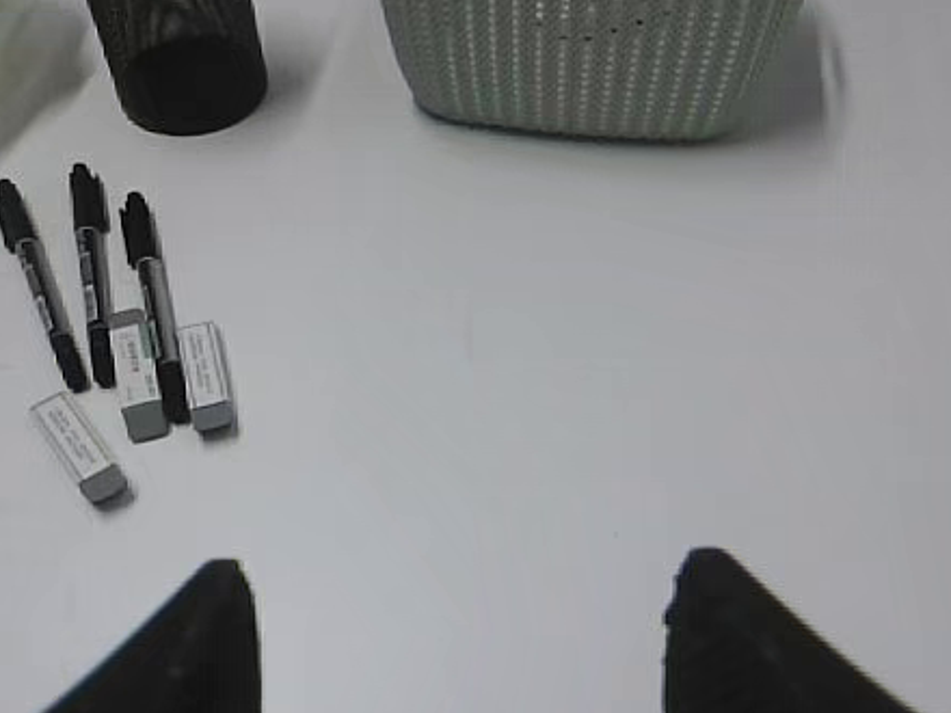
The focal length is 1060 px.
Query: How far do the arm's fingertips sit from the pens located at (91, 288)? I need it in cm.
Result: 38.1 cm
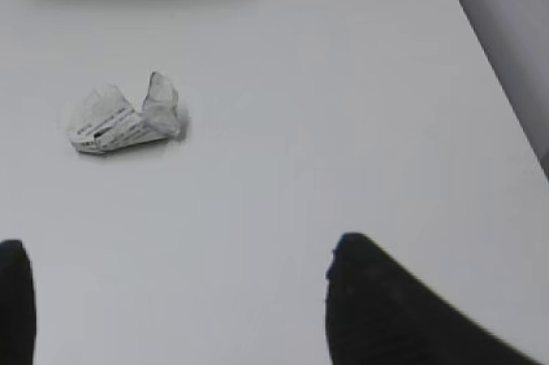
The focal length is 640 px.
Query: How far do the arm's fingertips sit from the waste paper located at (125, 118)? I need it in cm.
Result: 30.5 cm
